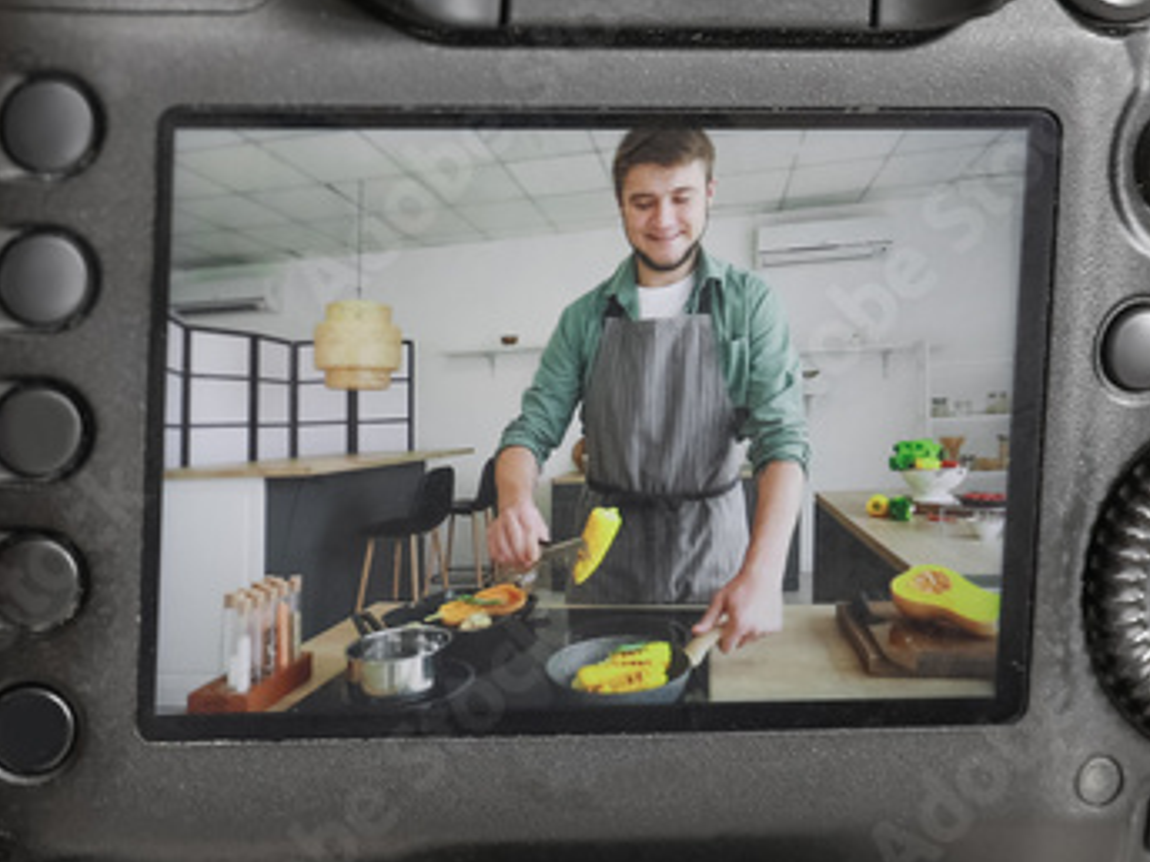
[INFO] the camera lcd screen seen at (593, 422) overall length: 65 millimetres
